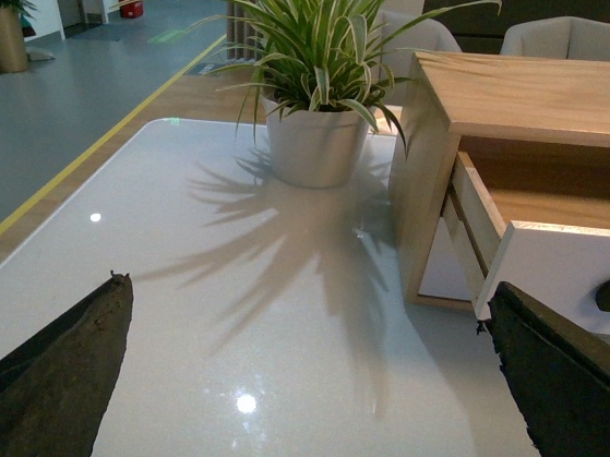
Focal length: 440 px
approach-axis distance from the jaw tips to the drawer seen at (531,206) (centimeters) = 26
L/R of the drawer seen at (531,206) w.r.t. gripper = right
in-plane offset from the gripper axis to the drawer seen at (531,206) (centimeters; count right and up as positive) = (23, -13)
